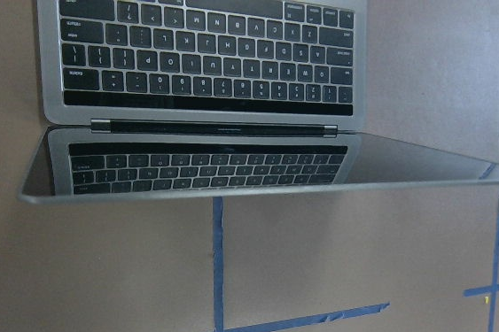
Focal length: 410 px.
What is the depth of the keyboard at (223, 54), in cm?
38.3
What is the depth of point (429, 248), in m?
0.51
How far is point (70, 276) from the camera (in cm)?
35.0
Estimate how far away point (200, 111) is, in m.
0.37
